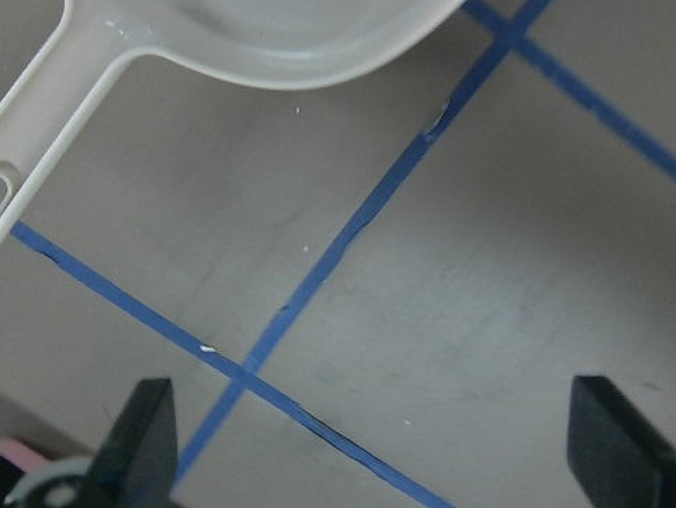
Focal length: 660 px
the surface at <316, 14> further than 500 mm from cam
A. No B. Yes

A.

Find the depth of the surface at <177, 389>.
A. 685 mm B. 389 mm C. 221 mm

B.

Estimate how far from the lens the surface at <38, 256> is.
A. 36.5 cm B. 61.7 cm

A.

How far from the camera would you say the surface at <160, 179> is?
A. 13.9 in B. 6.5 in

A.

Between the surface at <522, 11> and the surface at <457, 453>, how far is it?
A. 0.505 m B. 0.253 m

B.

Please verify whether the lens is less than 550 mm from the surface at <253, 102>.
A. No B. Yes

B.

